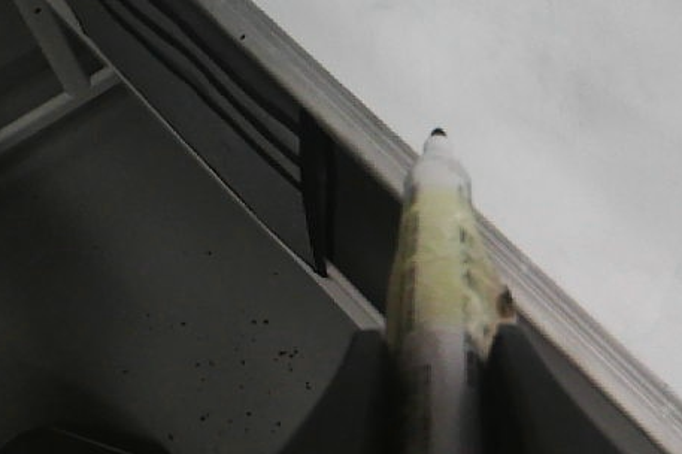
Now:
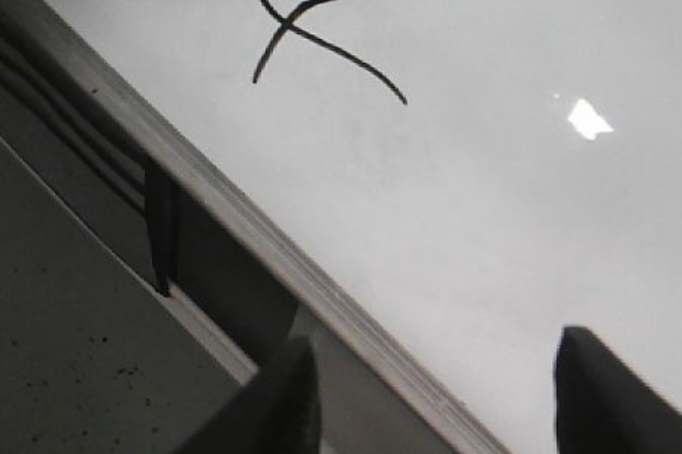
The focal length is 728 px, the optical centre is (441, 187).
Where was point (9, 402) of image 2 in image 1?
[180, 381]
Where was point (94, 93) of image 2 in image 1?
[243, 39]
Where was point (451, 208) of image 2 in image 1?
[677, 154]
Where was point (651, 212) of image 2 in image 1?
out of view
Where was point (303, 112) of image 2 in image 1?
[480, 42]
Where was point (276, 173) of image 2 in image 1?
[447, 121]
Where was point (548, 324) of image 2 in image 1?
out of view
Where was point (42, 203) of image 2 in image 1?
[206, 189]
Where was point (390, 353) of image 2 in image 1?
[593, 343]
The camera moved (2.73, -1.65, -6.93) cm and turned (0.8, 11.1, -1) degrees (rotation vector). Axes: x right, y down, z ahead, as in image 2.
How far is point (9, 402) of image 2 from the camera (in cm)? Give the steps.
In image 1: (180, 381)
Lens distortion: small
With the camera's turn undone = (180, 381) rotated by (-0.8, -11.1, 1) degrees = (1, 405)
Parallax in x = 1 - 9 = -8 px, too small to triangulate
Estimated depth ~ 103.1 cm
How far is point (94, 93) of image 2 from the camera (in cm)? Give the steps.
In image 1: (243, 39)
Lens distortion: small
With the camera's turn undone = (243, 39) rotated by (-0.8, -11.1, 1) degrees = (85, 34)
Parallax in y = 34 - 93 = -59 px
Pixels from centre = 34 - 187 = -153 px
Depth = (focal length * move down - pixels from centre * move ahead) / parallax = (728 * (-1.65) - (-153) * (-6.93)) / (-59) = (-1201.2 - 1060.29) / (-59) = -2261.49 / (-59) = 38.3 cm
